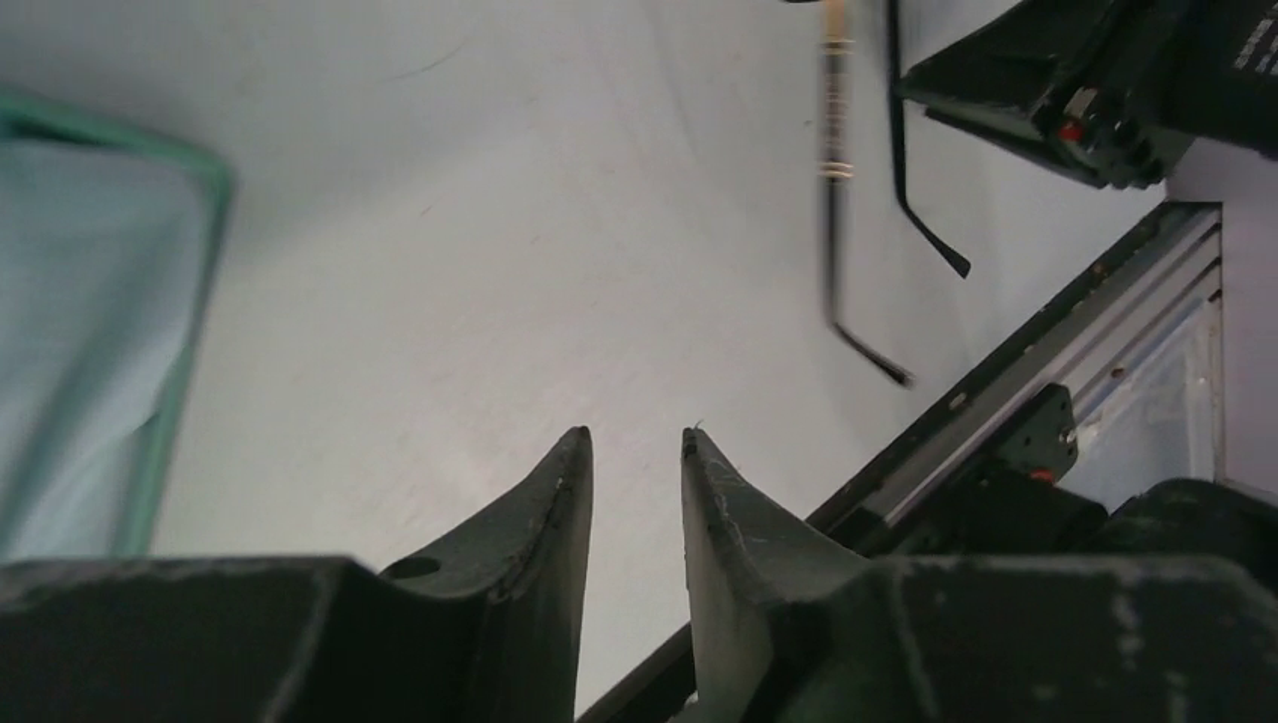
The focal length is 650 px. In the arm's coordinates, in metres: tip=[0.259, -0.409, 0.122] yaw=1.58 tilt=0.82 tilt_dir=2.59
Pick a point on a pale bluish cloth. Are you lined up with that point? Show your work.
Pale bluish cloth: at (104, 211)
Spot straight below the gripper: (492, 356)
Offset right in the picture ~ -0.109 m
Offset up in the picture ~ 0.054 m
Picture right, in the arm's axes = (cos(yaw), sin(yaw)) = (cos(1.58), sin(1.58)) = (-0.009, 1.000)
Picture up, in the arm's axes = (-sin(yaw), cos(yaw)) = (-1.000, -0.009)
Move = offset right * picture right + offset up * picture up = -0.109 * (-0.009, 1.000) + 0.054 * (-1.000, -0.009) = (-0.053, -0.109) m
Target = tip + move = (0.259, -0.409) + (-0.053, -0.109) = (0.206, -0.518) m
Distance to move = sqrt((-0.053)**2 + (-0.109)**2) = 0.121 m
Lined up (within 0.02 m)? 0.121 >= 0.02, so no
